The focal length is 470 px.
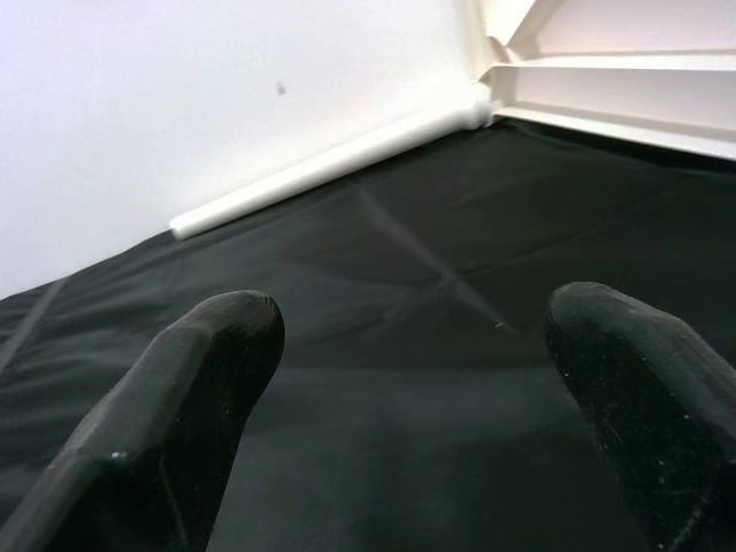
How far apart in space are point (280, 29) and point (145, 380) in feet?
1.89

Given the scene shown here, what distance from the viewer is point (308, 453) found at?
216mm

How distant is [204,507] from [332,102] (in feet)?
1.93

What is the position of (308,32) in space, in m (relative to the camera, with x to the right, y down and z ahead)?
(-0.077, -0.286, 0.556)

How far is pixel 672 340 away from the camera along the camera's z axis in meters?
0.07

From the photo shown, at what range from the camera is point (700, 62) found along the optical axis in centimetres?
32.5

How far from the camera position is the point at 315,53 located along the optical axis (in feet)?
1.87

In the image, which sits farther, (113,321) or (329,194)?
(329,194)

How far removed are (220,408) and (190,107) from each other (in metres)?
0.58

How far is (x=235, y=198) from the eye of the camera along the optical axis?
0.59 metres

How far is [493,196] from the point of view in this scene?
436 millimetres

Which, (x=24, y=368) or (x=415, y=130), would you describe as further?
(x=415, y=130)

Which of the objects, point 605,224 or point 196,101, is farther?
point 196,101

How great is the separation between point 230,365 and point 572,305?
0.06m

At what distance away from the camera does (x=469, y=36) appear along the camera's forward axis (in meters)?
0.57

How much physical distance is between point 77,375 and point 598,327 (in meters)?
0.39

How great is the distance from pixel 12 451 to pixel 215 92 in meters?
0.43

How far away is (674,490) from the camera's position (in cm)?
6.4

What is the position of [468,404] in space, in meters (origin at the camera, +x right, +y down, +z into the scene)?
(0.044, 0.061, 0.217)

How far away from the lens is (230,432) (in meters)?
0.08

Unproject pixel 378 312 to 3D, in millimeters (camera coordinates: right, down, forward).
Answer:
(4, 26, 310)
